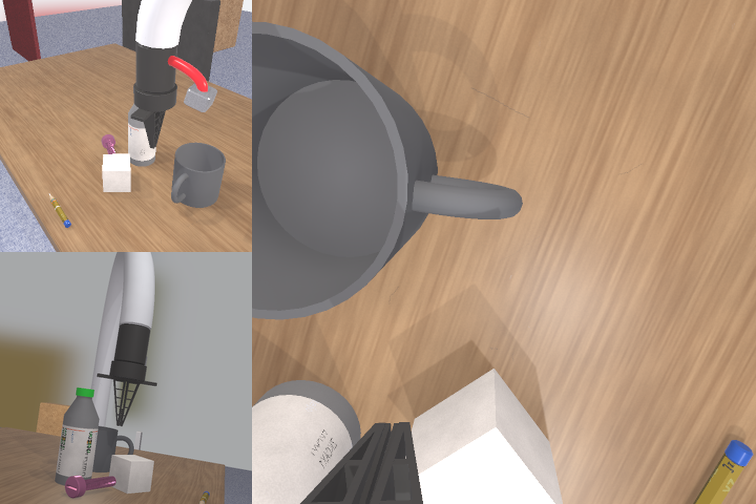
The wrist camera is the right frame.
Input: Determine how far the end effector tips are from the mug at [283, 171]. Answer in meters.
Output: 0.134 m in a straight line.
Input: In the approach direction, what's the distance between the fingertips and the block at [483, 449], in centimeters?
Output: About 4.4 cm along the axis.
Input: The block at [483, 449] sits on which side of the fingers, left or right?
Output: Right, as far as I can tell.
